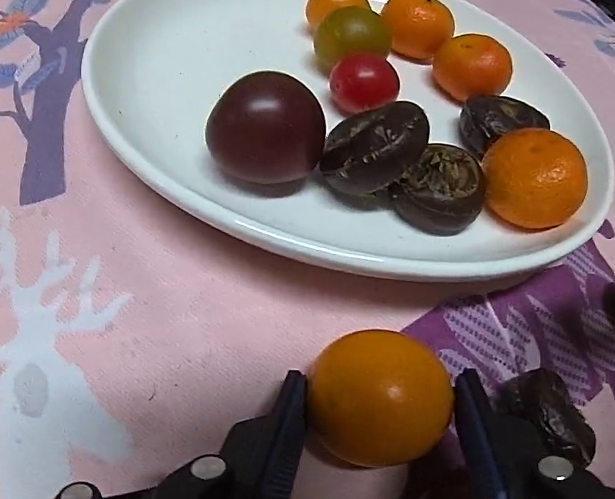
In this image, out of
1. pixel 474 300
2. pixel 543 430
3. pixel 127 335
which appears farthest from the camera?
pixel 474 300

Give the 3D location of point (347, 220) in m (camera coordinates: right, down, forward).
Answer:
(0.014, -0.010, 0.161)

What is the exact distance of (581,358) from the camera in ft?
0.491

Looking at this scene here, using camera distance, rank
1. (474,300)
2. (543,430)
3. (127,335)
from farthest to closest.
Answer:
(474,300), (127,335), (543,430)

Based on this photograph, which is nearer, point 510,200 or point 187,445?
point 187,445

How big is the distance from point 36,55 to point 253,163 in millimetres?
175

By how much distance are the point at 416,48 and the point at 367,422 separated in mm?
212

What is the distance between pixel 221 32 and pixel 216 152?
0.123m

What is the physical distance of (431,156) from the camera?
155 millimetres

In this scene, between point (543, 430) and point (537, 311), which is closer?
point (543, 430)

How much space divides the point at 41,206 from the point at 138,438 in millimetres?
96

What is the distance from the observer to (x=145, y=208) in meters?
0.156

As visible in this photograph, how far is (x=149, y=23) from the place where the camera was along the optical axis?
0.655 feet

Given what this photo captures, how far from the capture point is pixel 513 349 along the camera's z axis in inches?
5.87

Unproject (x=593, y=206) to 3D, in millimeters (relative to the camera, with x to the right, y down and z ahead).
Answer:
(115, -19, 156)

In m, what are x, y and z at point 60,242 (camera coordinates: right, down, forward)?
(-0.090, -0.004, 0.145)

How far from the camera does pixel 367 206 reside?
166mm

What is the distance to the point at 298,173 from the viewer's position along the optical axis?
0.500ft

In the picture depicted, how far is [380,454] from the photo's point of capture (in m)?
0.101

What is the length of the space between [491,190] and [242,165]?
0.309ft

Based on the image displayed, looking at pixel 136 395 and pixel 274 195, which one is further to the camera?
pixel 274 195

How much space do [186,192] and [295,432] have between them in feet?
0.222

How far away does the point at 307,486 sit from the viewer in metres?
0.114
